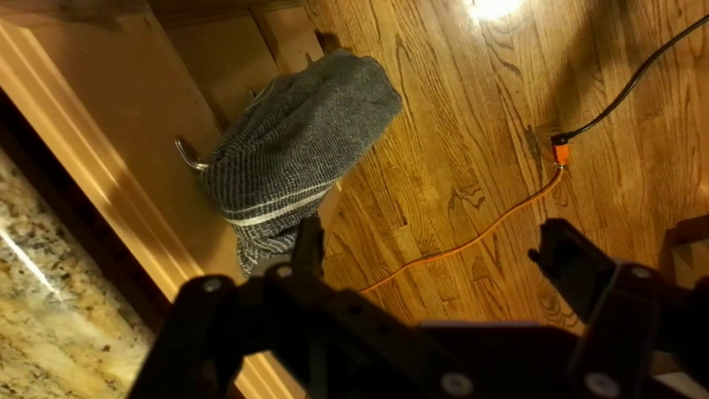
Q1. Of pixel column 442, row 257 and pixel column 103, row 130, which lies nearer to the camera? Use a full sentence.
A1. Comparing pixel column 442, row 257 with pixel column 103, row 130, the nearer to the camera is pixel column 103, row 130.

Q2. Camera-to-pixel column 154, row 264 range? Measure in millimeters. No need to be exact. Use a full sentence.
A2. From the viewpoint of this photo, pixel column 154, row 264 is 242 mm away.

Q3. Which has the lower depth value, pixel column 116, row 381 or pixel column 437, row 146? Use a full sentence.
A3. In the comparison between pixel column 116, row 381 and pixel column 437, row 146, the closer to the camera is pixel column 116, row 381.

